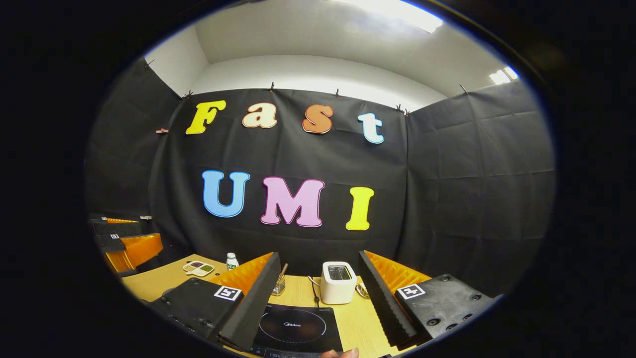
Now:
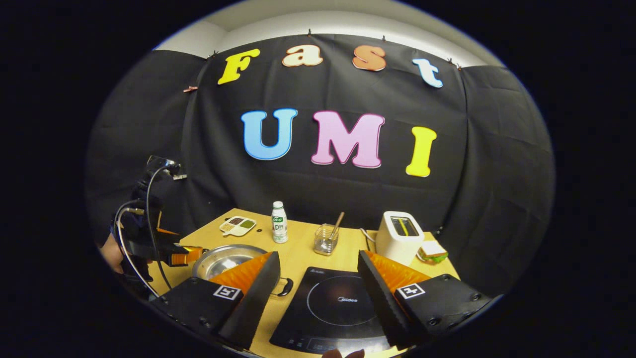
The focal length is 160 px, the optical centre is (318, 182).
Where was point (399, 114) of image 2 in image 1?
[339, 176]
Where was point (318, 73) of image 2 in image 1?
[271, 136]
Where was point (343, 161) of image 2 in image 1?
[288, 221]
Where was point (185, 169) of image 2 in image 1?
[150, 211]
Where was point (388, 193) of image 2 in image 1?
[330, 247]
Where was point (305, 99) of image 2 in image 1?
[258, 163]
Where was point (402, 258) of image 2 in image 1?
[338, 297]
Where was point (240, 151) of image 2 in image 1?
[200, 206]
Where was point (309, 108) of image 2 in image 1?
[260, 172]
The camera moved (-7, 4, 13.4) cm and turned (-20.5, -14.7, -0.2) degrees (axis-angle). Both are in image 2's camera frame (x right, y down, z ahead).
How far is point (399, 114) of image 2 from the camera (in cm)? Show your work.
In image 1: (339, 176)
Lens distortion: too large to triangulate
Estimated depth ≈ 71.6 cm
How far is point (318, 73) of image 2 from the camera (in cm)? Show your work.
In image 1: (271, 136)
Lens distortion: too large to triangulate
Estimated depth ≈ 71.0 cm
